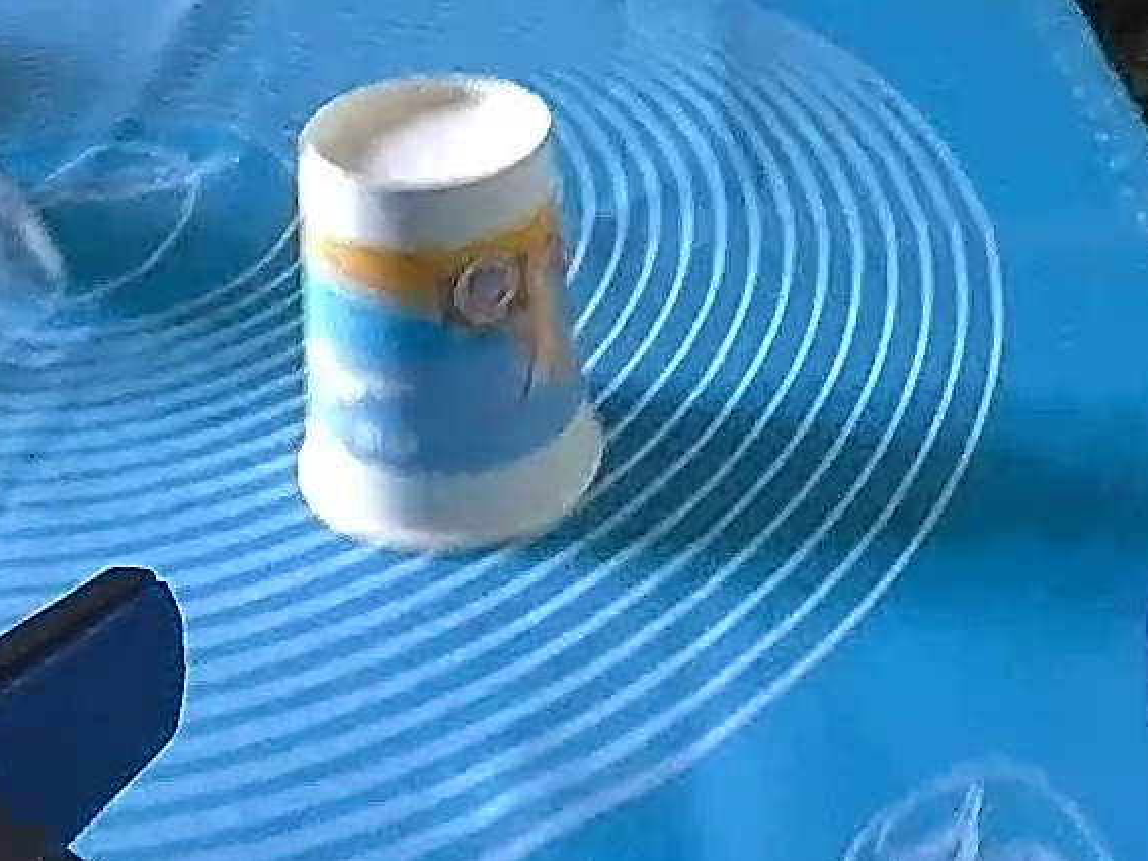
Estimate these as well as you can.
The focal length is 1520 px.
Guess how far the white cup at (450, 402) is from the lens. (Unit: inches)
11.4 in.
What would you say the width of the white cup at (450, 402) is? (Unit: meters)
0.051 m.
